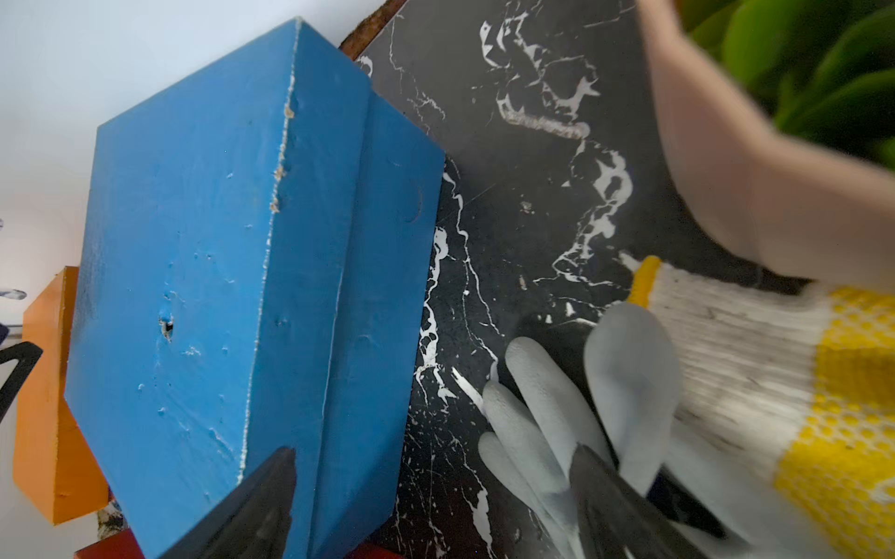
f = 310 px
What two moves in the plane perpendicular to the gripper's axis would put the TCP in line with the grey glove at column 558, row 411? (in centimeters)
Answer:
To center the grey glove at column 558, row 411 on the tool axis, the gripper moves 5.6 centimeters to the right and 2.7 centimeters down.
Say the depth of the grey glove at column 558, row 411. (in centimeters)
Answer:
I'd estimate 14.6 centimeters.
